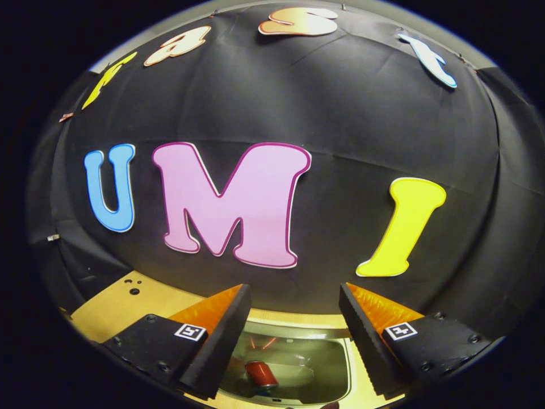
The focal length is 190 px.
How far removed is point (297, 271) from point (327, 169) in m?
0.272

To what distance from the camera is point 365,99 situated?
260 mm

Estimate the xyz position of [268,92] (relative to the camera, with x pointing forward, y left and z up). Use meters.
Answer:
(0.286, 0.015, 0.241)

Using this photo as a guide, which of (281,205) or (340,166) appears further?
(281,205)

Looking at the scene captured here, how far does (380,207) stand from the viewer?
0.313 metres

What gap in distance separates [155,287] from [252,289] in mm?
505

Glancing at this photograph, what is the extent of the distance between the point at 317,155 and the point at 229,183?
0.566 ft

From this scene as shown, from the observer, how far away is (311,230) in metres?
0.353

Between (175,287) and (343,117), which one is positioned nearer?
(343,117)

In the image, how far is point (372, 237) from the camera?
1.113 feet

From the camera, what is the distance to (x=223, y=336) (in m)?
0.069

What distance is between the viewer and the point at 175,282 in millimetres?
551

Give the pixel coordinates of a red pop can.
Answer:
[261,375]

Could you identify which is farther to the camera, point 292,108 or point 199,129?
point 199,129

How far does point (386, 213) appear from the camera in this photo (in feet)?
1.033

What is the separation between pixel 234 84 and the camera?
287 mm

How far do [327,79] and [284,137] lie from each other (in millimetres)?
167

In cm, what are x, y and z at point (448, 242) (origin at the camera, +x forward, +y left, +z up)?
(31.3, -48.1, -11.6)
